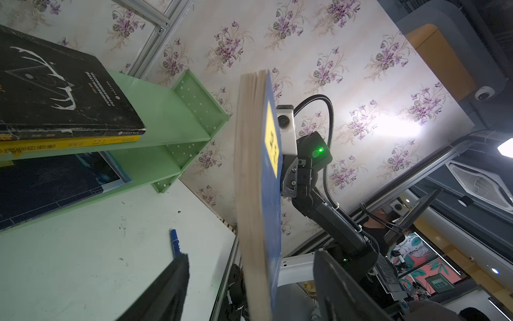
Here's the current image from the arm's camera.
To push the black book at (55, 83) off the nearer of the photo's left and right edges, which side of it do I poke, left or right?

right

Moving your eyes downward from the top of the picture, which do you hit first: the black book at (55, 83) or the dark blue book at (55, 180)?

the black book

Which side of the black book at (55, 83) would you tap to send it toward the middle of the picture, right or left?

left

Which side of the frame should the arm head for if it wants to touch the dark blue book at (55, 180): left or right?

left

